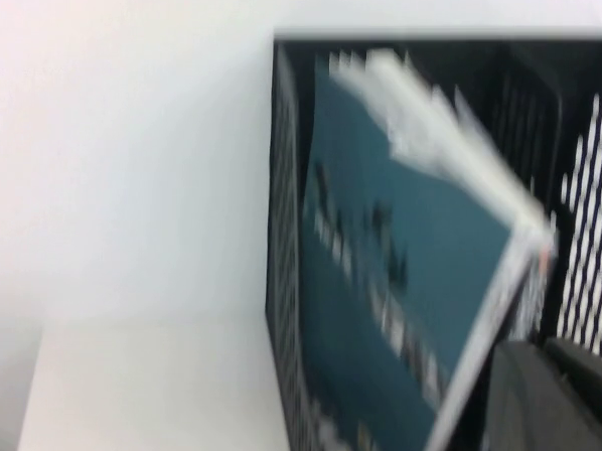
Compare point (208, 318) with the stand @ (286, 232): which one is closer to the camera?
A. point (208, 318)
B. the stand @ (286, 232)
B. the stand @ (286, 232)
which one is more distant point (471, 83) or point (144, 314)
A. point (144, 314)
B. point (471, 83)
A. point (144, 314)
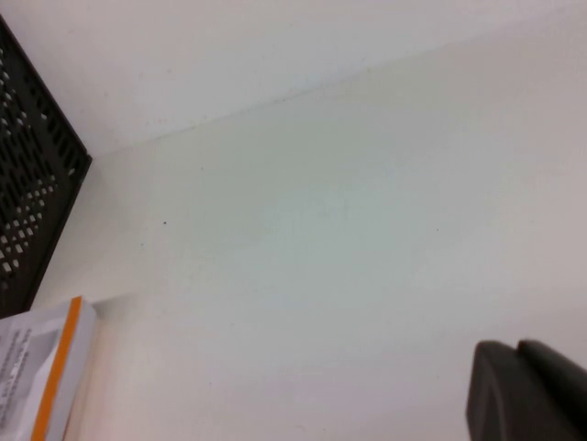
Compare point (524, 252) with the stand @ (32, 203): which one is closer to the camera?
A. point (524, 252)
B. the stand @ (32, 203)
A. point (524, 252)
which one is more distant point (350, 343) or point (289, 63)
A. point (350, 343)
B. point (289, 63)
B. point (289, 63)
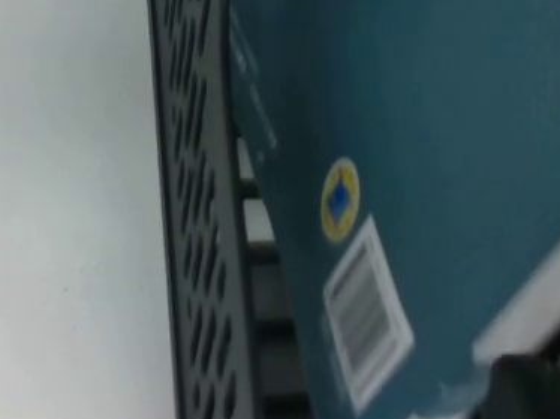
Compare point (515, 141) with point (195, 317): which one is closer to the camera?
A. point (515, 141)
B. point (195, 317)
A. point (515, 141)
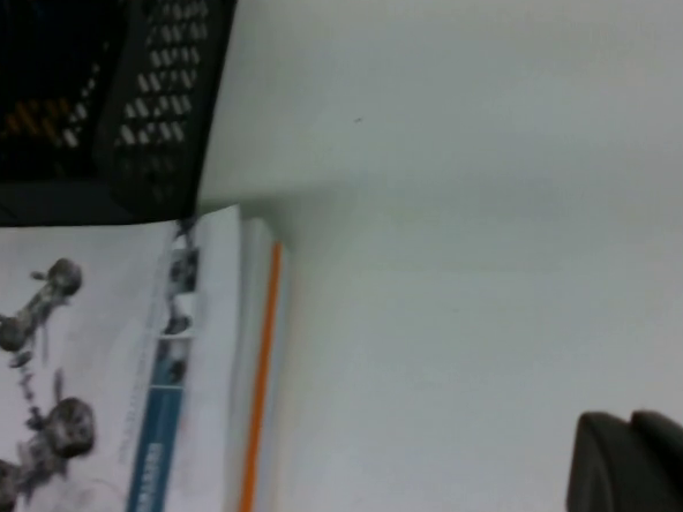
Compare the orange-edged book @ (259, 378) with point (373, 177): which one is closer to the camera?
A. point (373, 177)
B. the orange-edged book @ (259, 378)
B. the orange-edged book @ (259, 378)
